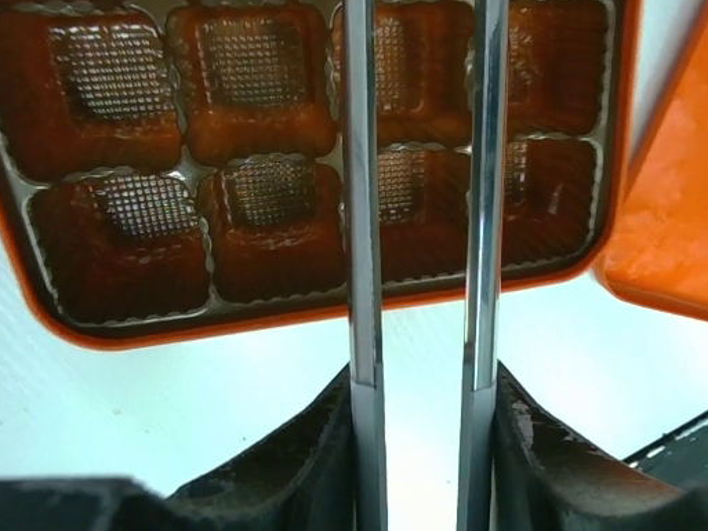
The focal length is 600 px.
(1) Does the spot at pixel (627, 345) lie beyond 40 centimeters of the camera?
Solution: No.
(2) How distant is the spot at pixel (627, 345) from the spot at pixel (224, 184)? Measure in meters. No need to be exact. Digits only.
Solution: 0.22
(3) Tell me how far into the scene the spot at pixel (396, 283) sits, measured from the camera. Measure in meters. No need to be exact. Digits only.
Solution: 0.19
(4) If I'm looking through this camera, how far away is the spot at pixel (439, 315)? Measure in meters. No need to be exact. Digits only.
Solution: 0.26
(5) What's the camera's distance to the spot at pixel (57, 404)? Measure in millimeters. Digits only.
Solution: 251
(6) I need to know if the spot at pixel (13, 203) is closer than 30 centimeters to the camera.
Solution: Yes.
